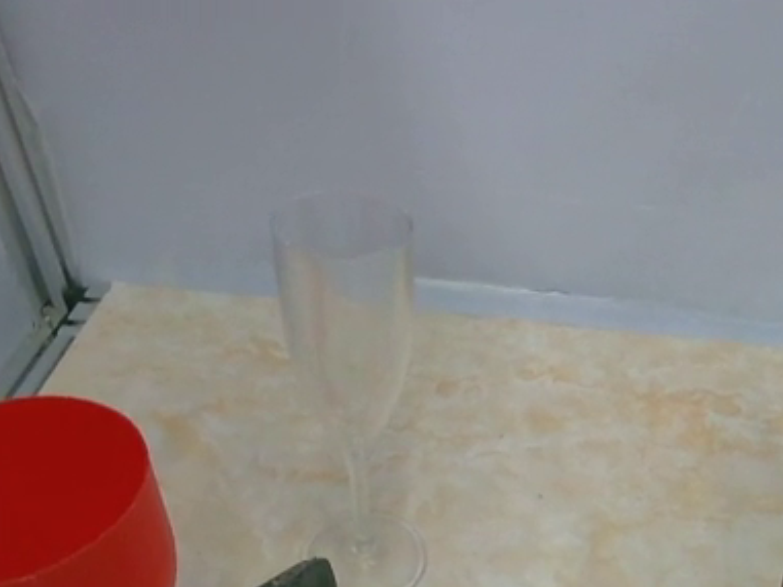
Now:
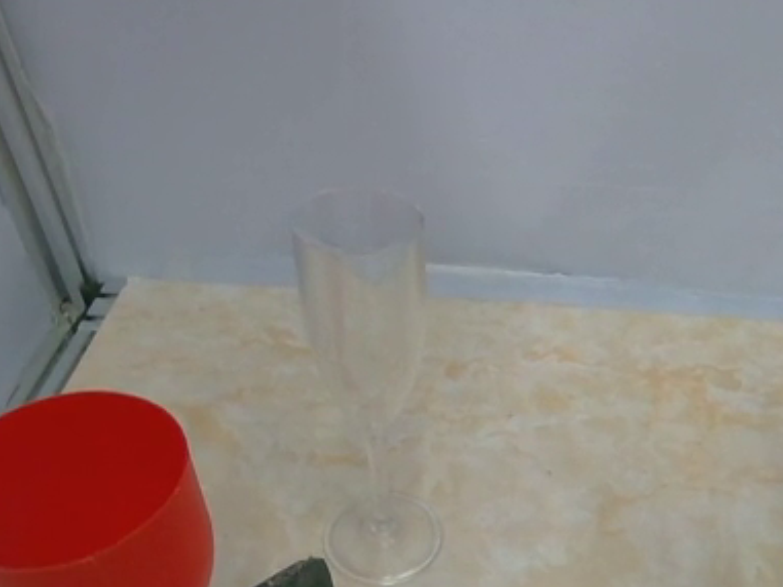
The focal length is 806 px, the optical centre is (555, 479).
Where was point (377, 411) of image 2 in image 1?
[359, 426]
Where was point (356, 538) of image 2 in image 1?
[335, 559]
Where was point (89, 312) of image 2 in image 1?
[70, 317]
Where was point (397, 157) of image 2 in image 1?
[394, 167]
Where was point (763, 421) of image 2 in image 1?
[763, 449]
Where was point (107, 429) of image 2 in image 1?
[66, 437]
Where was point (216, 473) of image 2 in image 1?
[192, 486]
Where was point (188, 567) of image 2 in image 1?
out of view
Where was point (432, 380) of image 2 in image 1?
[422, 397]
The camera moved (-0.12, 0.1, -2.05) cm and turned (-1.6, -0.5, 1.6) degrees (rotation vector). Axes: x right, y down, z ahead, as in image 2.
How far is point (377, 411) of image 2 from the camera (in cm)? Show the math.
Same point in image 1: (359, 426)
Lens distortion: small
Without the rotation = (359, 426) rotated by (1.6, 0.5, -1.6) degrees = (364, 409)
Shift in x = 364 - 377 = -13 px
Pixels from centre = 364 - 555 = -191 px
Depth = (focal length * move right - pixels from centre * move ahead) / shift = (806 * (-0.12) - (-191) * (-2.05)) / (-13) = (-96.72 - 391.55) / (-13) = -488.27 / (-13) = 37.6 cm
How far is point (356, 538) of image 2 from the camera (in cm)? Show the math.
Same point in image 1: (335, 559)
Lens distortion: small
Without the rotation = (335, 559) rotated by (1.6, 0.5, -1.6) degrees = (345, 542)
Shift in x = 345 - 356 = -11 px
Pixels from centre = 345 - 555 = -210 px
Depth = (focal length * move right - pixels from centre * move ahead) / shift = (806 * (-0.12) - (-210) * (-2.05)) / (-11) = (-96.72 - 430.5) / (-11) = -527.22 / (-11) = 47.9 cm
